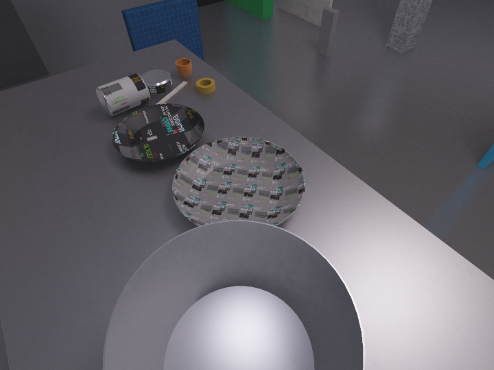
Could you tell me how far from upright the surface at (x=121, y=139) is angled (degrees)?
54
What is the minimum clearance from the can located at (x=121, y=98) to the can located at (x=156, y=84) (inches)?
0.3
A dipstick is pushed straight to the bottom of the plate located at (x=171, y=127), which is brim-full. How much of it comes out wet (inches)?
1.0
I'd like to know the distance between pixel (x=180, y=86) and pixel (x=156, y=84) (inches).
2.8
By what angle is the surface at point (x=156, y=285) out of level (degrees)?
82
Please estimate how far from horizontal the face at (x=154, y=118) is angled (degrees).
31
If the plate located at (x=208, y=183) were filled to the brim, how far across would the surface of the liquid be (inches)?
9.7
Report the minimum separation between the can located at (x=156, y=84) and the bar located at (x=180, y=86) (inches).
0.3
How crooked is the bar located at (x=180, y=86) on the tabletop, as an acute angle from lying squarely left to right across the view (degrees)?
63
